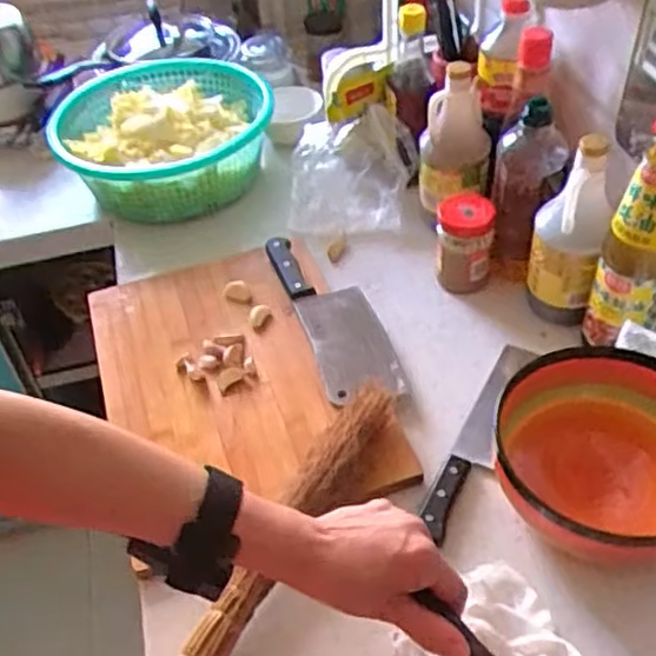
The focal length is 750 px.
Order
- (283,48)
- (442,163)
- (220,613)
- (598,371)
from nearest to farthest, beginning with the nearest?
(220,613)
(598,371)
(442,163)
(283,48)

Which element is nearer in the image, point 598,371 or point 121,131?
point 598,371

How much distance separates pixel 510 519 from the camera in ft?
2.239

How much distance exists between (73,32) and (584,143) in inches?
39.20

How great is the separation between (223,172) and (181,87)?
0.211m

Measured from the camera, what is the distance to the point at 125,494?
43.6 centimetres

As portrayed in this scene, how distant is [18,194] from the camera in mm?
1230

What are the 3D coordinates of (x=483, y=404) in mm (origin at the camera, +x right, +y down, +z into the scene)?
(157, 77, 753)

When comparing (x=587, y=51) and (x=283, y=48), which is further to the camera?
(x=283, y=48)

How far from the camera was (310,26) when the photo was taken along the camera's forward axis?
129.4 centimetres

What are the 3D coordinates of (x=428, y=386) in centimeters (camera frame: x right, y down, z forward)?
(11.4, 6.7, 85.0)

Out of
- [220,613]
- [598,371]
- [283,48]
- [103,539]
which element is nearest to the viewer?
[220,613]

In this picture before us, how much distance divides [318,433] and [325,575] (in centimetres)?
29.2

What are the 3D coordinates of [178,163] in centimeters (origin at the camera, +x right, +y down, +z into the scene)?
(-19.5, -21.5, 97.8)

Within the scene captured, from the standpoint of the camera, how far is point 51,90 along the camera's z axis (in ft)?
3.840

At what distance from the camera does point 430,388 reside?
2.780 feet

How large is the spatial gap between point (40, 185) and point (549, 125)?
81.1 centimetres

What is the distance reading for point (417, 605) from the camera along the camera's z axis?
46.3cm

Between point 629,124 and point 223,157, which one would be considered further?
point 223,157

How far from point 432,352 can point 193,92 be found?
550 millimetres

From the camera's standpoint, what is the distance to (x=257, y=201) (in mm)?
1071

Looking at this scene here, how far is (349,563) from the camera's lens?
456mm

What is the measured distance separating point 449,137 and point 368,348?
29.5cm
